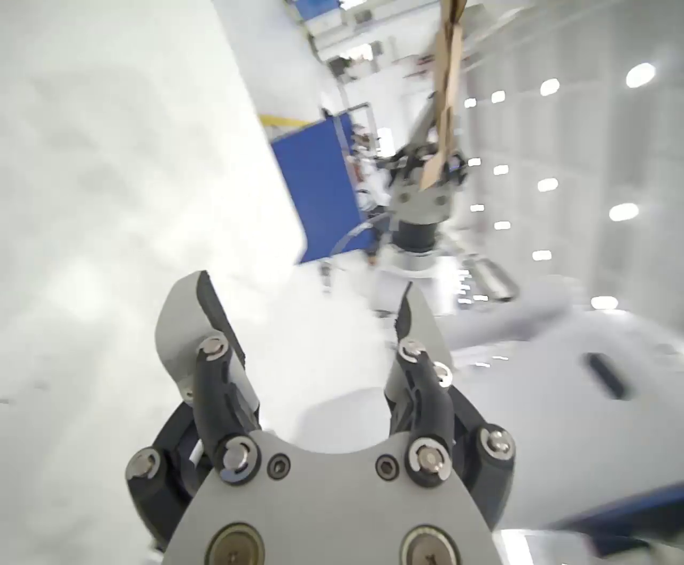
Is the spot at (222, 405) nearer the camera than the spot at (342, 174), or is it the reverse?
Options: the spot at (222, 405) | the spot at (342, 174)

the spot at (222, 405)

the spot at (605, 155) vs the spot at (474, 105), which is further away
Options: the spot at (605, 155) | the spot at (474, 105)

the spot at (474, 105)

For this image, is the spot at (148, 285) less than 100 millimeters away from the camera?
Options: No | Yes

No

